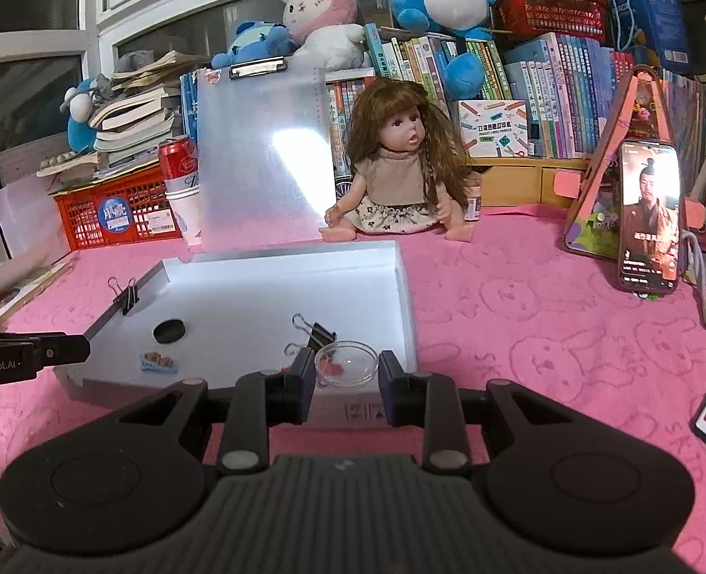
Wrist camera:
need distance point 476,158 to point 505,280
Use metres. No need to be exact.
0.27 metres
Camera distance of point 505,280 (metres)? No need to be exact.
0.37 metres
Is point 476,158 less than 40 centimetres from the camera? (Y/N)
N
